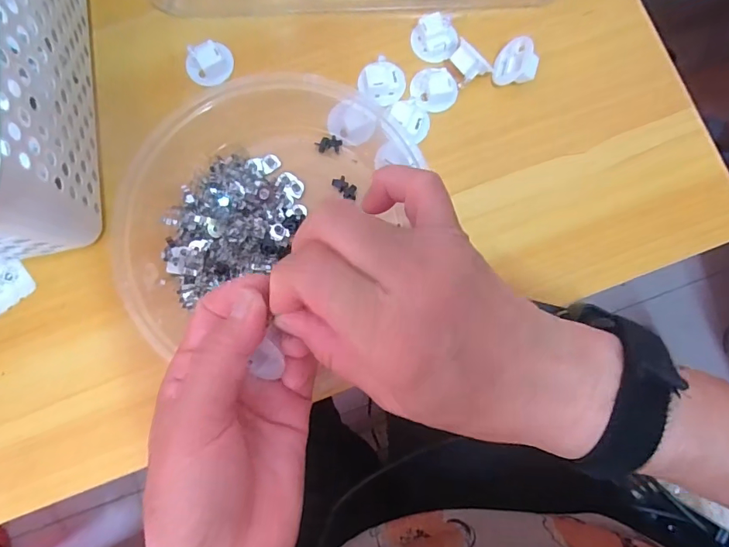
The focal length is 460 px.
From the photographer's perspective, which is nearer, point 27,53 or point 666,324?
point 27,53

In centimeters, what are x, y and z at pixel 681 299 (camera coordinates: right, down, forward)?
(55.9, 4.6, 81.5)

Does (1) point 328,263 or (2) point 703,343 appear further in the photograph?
(2) point 703,343

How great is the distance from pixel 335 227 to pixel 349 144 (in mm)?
159

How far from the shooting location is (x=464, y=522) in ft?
1.053

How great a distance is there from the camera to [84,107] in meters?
0.301

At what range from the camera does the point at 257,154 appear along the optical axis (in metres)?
0.315

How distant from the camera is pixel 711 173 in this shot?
1.040ft

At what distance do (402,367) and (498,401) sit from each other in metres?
0.041

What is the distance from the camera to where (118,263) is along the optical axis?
0.864ft

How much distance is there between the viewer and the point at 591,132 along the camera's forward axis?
0.323 m

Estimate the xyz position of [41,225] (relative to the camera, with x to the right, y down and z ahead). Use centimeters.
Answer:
(-17.8, -2.6, 25.5)

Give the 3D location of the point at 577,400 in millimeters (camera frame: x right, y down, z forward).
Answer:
(82, 49, 177)

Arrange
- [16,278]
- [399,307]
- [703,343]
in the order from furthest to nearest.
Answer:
[703,343] > [16,278] > [399,307]

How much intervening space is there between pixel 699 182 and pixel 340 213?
281 mm

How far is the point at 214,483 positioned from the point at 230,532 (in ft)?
0.065

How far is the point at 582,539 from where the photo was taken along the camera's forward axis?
299 mm

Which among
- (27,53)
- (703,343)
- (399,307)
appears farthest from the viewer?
(703,343)

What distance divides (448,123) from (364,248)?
0.653ft

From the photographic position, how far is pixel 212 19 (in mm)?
333

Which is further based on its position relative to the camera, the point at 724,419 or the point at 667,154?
the point at 667,154

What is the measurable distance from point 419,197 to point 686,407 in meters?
0.130

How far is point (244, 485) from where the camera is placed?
185 millimetres
